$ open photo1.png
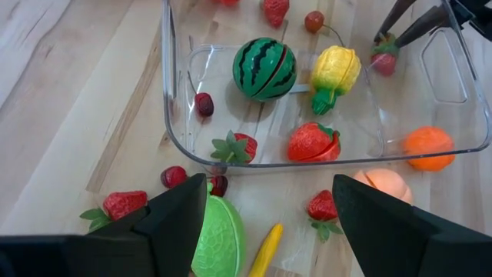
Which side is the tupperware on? right
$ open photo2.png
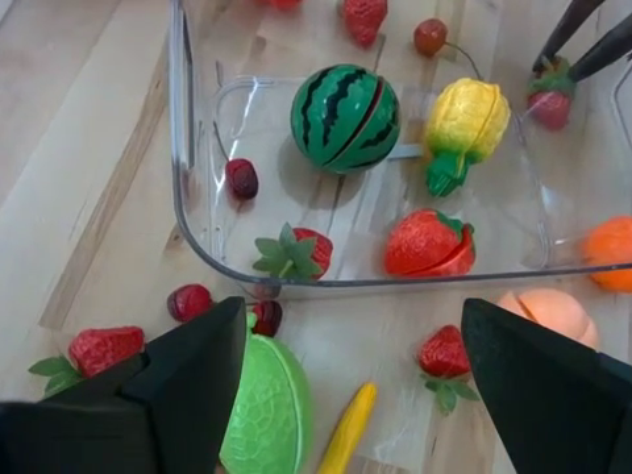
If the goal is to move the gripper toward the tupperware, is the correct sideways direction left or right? right
